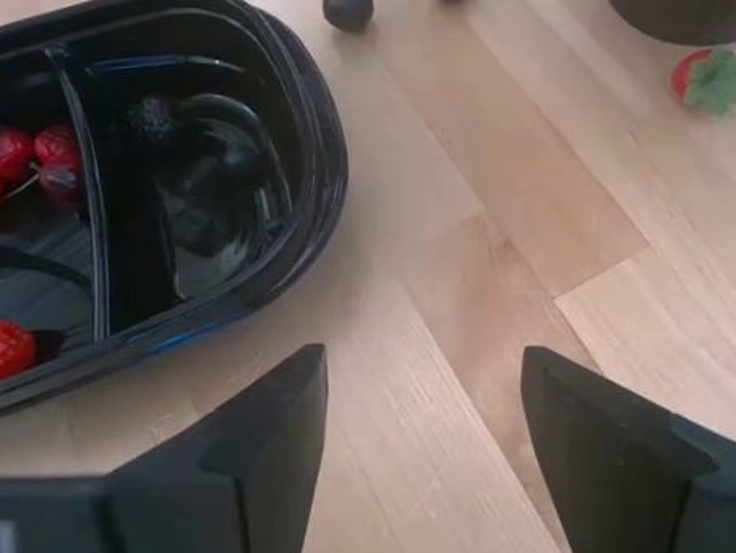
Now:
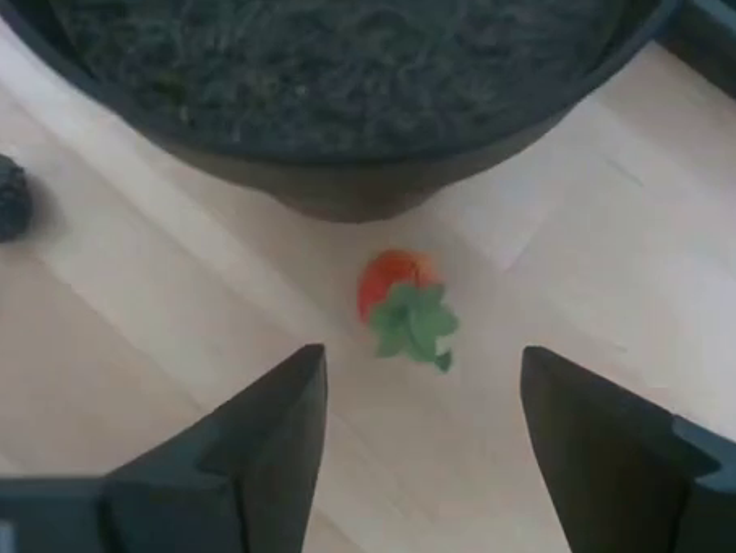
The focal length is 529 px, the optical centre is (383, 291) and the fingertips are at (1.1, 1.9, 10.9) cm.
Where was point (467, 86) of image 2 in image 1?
out of view
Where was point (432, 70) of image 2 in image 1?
out of view
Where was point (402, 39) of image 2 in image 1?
out of view
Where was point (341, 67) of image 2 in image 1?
out of view
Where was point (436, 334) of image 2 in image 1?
[730, 101]
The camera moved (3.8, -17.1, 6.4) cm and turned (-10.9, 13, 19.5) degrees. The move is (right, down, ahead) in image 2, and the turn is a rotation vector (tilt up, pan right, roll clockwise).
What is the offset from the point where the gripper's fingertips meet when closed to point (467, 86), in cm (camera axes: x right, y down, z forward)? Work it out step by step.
Match in image 1: out of view, so can't triangulate
Depth by eye ≈ 9.0 cm
Right of the camera = (x − centre x) × depth / focal length = (467 − 383) × 9.0 / 529 = 1.4 cm
Down from the camera = (y − centre y) × depth / focal length = (86 − 291) × 9.0 / 529 = -3.5 cm
From the fingertips = (right, down, depth) − fingertips = (1.4, -3.5, 9.0) − (1.1, 1.9, 10.9) = (0.3, -5.4, -1.9) cm
Would the fingertips close on that exact spot? no
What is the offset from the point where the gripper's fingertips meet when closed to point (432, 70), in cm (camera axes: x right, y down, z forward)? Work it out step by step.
Match in image 1: out of view, so can't triangulate
Depth by eye ≈ 9.1 cm
Right of the camera = (x − centre x) × depth / focal length = (432 − 383) × 9.1 / 529 = 0.8 cm
Down from the camera = (y − centre y) × depth / focal length = (70 − 291) × 9.1 / 529 = -3.8 cm
From the fingertips = (right, down, depth) − fingertips = (0.8, -3.8, 9.1) − (1.1, 1.9, 10.9) = (-0.3, -5.7, -1.8) cm
Would the fingertips close on that exact spot? no
